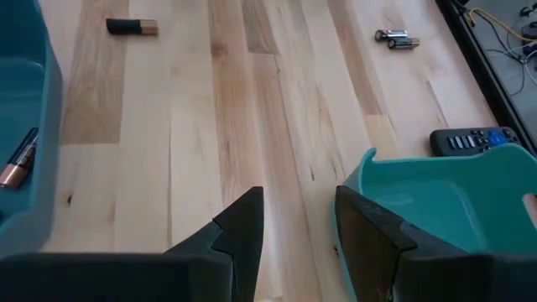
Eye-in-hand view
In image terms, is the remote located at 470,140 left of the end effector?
nope
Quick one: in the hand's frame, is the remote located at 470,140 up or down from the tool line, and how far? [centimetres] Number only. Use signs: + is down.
4.6
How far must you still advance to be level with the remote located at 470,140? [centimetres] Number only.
21.9
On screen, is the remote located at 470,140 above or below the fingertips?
above
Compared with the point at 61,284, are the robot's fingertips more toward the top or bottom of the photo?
top
